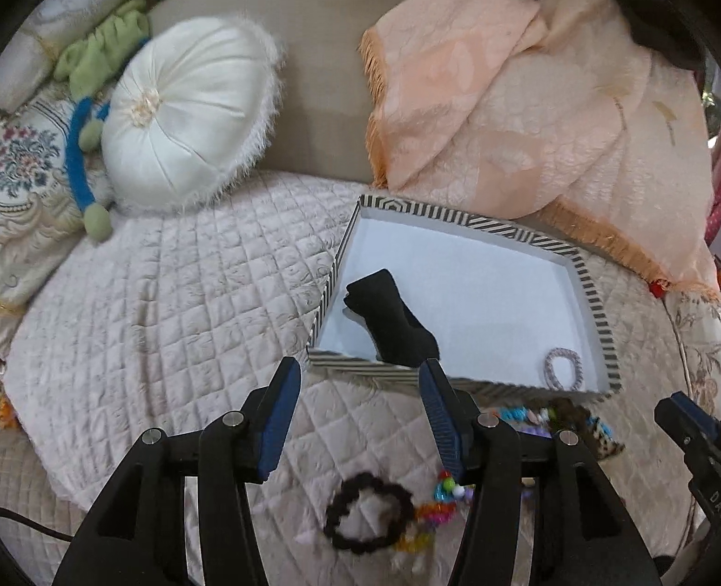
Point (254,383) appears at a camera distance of 22.8 cm.
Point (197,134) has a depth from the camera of 31.1 cm.
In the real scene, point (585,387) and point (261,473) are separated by 32.9 cm, point to point.
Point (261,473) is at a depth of 6.2 cm.
